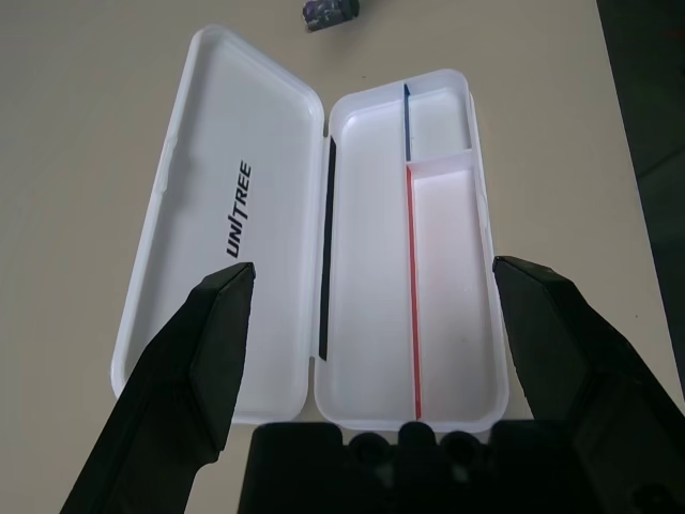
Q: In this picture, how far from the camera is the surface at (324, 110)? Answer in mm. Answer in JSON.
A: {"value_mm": 294}
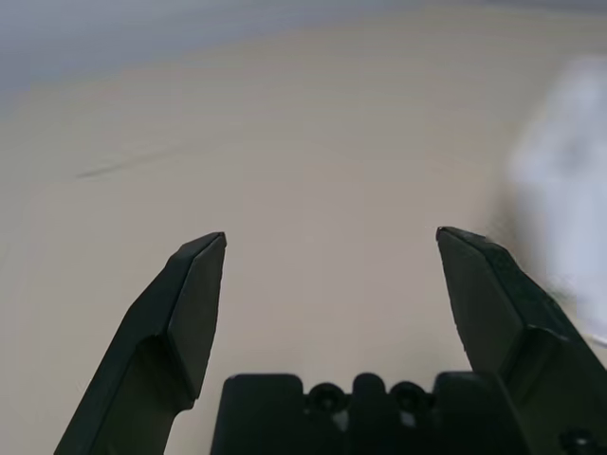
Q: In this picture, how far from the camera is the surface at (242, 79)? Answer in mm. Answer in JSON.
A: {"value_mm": 652}
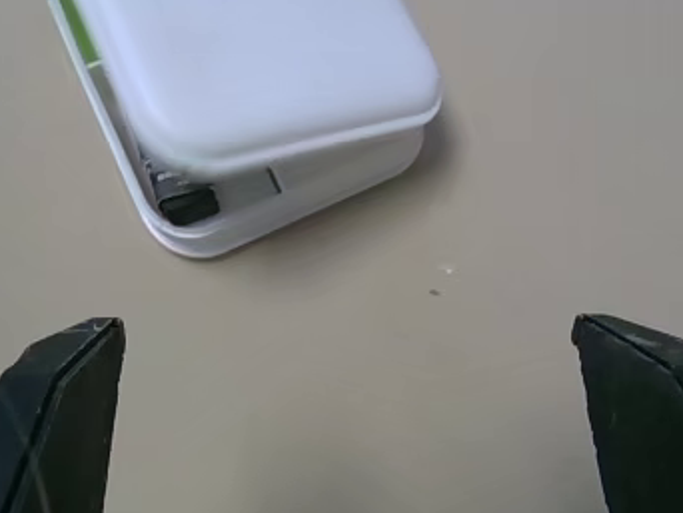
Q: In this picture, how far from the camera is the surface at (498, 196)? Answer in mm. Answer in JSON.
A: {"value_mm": 233}
